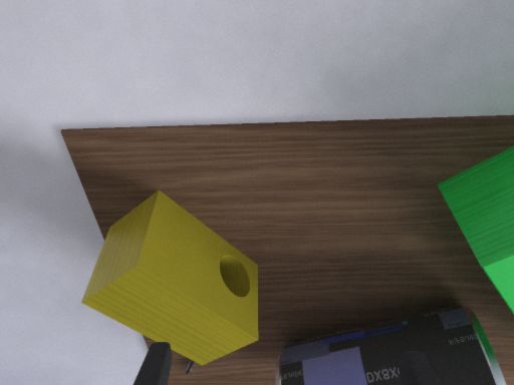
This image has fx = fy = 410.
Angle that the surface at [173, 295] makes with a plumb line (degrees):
89
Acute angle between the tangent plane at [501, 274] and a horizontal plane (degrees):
0
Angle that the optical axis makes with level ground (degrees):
50
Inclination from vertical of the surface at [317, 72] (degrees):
90
